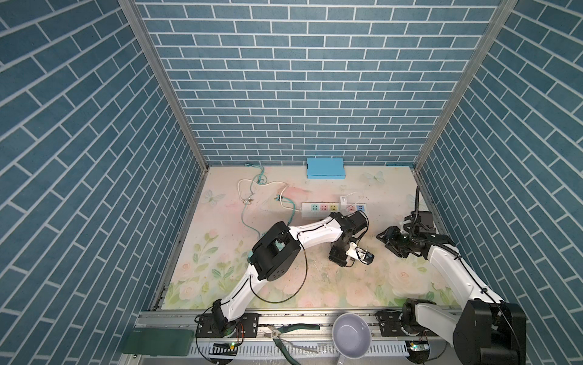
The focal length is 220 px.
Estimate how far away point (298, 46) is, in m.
0.818
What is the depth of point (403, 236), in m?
0.748
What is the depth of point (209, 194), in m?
1.120
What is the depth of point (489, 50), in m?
0.806
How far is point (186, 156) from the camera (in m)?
1.116
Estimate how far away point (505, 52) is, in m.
0.745
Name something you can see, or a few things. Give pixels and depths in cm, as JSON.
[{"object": "dark green board", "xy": [153, 341], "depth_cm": 69.5}, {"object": "grey bowl", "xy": [351, 333], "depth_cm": 73.1}, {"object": "green handled pliers", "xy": [274, 333], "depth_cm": 72.5}]
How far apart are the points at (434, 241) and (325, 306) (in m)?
0.439
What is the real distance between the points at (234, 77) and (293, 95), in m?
0.247
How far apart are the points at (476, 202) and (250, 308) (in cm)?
92.9
